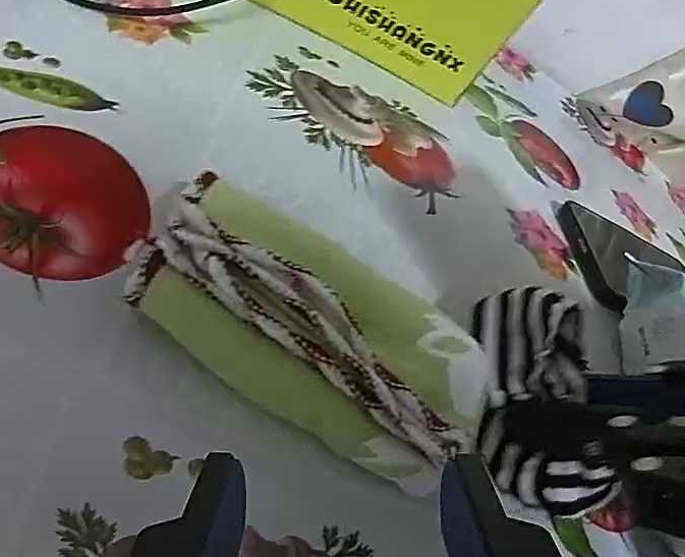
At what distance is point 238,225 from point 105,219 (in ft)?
0.172

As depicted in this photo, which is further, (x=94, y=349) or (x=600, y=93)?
(x=600, y=93)

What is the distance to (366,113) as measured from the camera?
323 millimetres

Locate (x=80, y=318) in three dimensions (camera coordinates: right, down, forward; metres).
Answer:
(-0.075, 0.011, 0.169)

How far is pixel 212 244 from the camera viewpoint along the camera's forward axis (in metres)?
0.159

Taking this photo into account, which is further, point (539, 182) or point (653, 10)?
point (653, 10)

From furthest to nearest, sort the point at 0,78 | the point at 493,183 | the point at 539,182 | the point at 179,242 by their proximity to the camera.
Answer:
the point at 539,182 > the point at 493,183 > the point at 0,78 > the point at 179,242

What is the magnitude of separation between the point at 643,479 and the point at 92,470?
0.144 meters

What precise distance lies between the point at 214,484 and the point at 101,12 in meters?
0.242

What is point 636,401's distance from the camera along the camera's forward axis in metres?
0.201

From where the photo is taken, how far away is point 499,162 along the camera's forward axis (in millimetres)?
379

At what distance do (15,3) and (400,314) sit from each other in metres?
0.216

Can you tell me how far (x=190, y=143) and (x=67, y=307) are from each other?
0.094 metres

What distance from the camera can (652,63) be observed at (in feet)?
1.684

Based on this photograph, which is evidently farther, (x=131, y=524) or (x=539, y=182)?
(x=539, y=182)

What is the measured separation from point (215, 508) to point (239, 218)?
0.099 meters

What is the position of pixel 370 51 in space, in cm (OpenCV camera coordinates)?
(1.7, -13.8, 36.3)

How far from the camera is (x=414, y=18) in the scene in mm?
345

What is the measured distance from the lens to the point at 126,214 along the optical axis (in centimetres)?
20.0

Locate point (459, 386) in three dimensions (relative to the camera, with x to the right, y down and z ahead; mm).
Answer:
(36, 33, 186)

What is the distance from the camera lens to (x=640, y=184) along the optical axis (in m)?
0.537

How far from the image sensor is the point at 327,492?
177 mm

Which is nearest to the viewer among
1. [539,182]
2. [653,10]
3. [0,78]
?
[0,78]
